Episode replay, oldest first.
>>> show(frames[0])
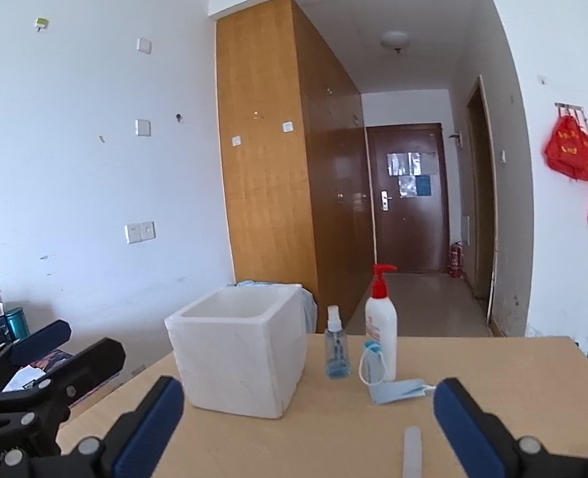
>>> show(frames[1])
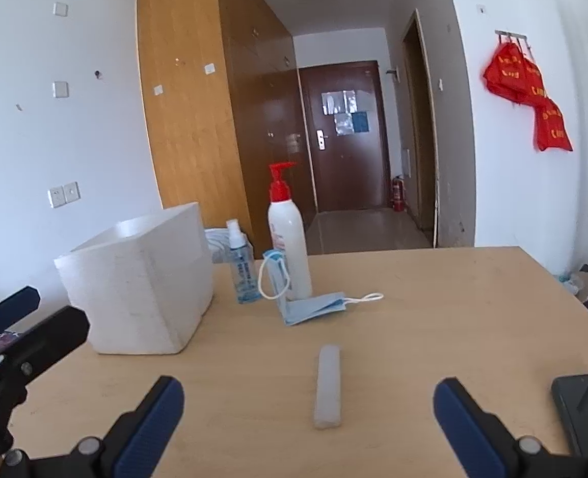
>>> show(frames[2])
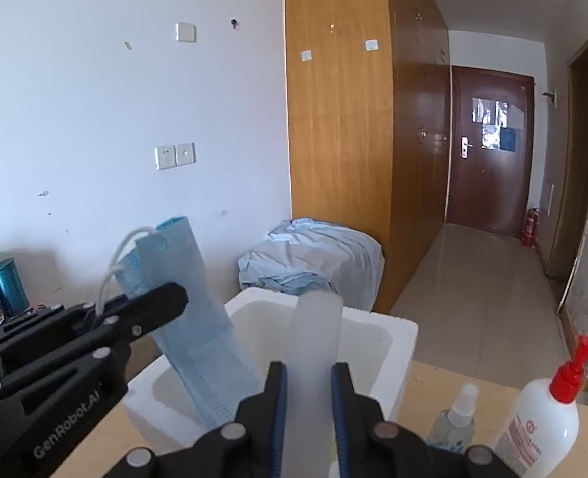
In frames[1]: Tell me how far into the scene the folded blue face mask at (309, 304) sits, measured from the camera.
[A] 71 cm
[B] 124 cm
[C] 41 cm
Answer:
C
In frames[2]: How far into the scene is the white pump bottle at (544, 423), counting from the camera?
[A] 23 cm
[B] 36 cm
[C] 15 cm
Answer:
C
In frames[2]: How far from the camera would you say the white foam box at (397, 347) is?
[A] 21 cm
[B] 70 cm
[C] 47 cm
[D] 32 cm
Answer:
A
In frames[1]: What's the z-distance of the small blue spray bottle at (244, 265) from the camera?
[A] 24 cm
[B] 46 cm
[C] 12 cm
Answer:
B
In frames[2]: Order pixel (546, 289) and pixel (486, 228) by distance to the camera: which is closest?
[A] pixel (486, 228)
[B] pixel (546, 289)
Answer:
B
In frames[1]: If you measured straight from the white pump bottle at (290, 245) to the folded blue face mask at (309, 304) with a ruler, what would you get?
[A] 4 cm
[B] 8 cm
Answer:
B
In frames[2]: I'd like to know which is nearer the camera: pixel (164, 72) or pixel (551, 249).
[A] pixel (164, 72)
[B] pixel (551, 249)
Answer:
A
